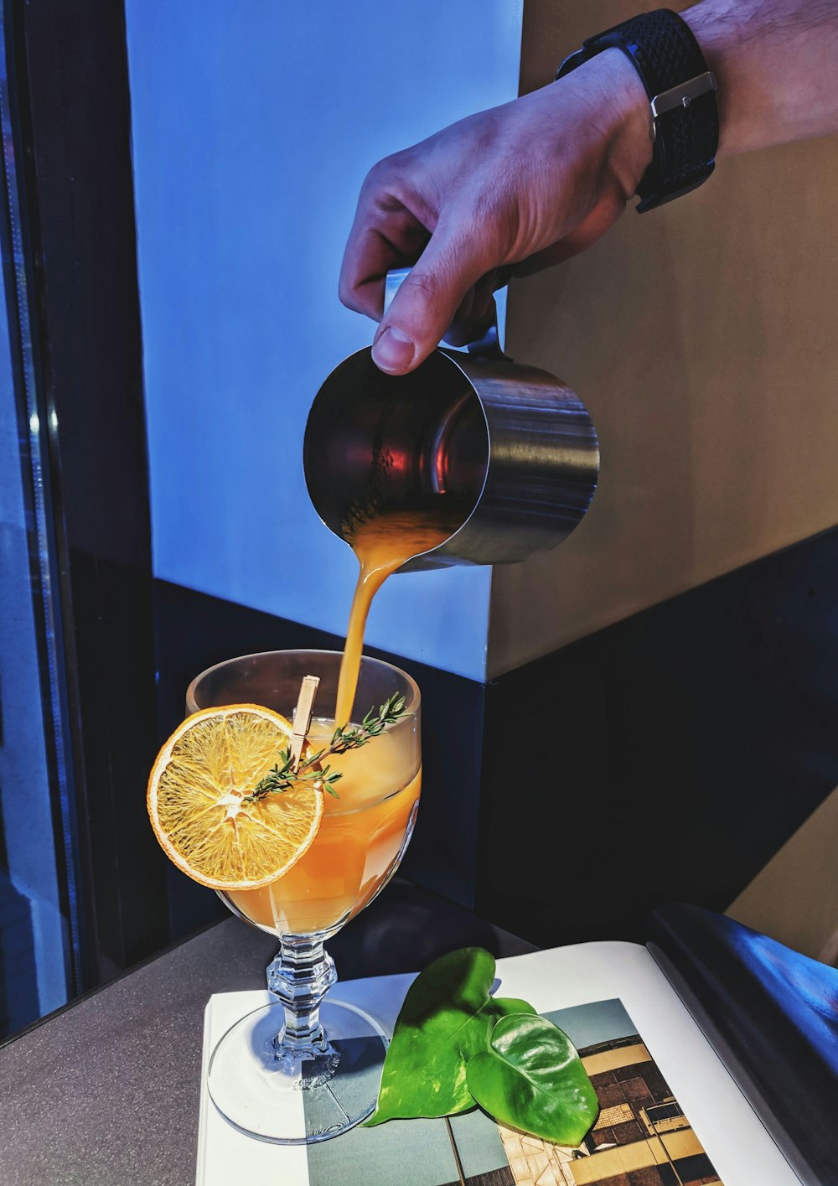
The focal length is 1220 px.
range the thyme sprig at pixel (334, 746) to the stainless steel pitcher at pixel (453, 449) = 12 cm
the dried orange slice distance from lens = 37 cm
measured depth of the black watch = 41 cm
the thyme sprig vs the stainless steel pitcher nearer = the thyme sprig
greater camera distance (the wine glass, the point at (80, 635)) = the point at (80, 635)
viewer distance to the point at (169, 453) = 57 cm
